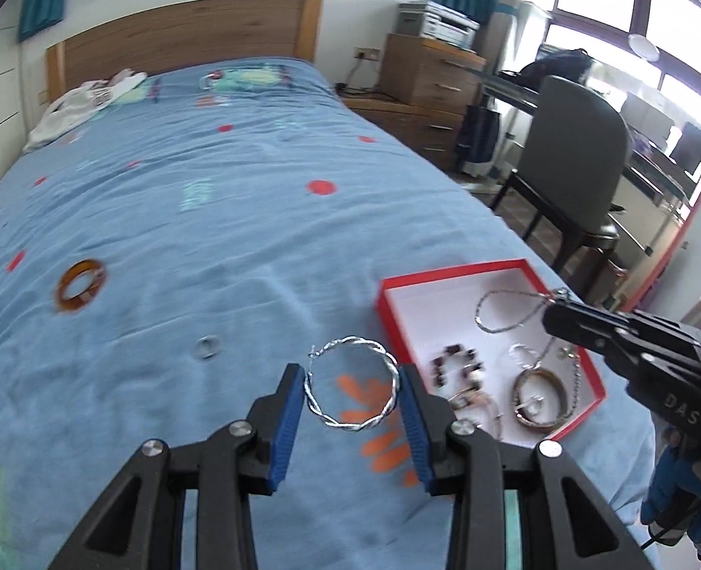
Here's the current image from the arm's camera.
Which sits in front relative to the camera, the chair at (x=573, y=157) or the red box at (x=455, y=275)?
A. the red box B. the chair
A.

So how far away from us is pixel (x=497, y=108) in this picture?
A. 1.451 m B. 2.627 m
A.

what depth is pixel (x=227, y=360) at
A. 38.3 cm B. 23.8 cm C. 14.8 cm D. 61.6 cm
B.

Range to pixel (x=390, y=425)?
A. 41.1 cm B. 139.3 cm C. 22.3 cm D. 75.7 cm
C.

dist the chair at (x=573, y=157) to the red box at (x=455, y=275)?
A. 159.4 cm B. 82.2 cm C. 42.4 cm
B.

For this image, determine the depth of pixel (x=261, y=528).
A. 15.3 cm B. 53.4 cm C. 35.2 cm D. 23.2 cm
A.

